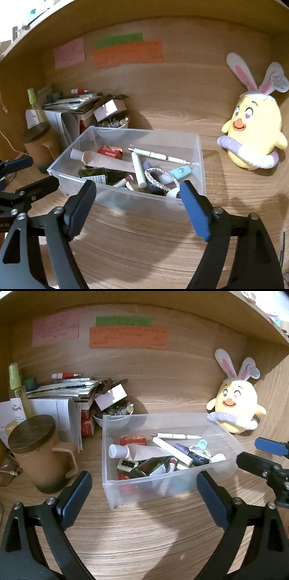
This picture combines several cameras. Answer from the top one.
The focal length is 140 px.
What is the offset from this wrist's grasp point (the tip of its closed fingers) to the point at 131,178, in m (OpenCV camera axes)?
(-0.019, 0.027, 0.132)

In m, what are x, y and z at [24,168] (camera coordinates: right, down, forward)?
(-0.194, 0.037, 0.157)

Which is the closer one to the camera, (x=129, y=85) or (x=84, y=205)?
(x=84, y=205)

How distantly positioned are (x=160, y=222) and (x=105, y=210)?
0.100 m

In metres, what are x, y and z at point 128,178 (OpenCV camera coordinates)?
(-0.030, 0.066, 0.258)

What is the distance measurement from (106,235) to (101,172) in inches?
4.48

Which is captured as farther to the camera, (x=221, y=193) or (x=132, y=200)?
(x=221, y=193)

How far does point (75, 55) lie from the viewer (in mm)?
342

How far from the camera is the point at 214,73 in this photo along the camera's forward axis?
0.290 m

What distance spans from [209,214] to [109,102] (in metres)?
0.345

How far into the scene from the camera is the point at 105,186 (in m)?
0.177

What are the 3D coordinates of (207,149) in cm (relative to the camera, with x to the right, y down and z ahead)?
(17.0, 1.4, 34.4)

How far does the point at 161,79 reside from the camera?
343mm

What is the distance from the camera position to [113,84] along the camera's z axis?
383 millimetres

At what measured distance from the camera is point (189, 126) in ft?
1.305

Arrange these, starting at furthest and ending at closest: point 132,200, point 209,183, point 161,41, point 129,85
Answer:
1. point 129,85
2. point 161,41
3. point 209,183
4. point 132,200

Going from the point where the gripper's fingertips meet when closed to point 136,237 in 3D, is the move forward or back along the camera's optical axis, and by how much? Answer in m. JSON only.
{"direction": "forward", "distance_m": 0.050}

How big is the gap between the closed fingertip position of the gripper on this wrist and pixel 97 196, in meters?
0.115

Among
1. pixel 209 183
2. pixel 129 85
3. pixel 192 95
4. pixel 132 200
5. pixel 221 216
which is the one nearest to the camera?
pixel 221 216

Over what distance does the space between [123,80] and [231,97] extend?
0.314 metres

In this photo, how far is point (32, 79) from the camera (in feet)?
1.145

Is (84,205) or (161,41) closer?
(84,205)

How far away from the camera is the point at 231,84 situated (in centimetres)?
28.9

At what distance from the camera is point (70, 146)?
0.259 metres

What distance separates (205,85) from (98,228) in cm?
40.1

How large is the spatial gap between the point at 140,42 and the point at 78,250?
47.2 centimetres

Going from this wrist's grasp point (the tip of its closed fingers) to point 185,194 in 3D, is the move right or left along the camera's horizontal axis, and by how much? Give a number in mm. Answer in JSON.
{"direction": "right", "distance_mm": 39}
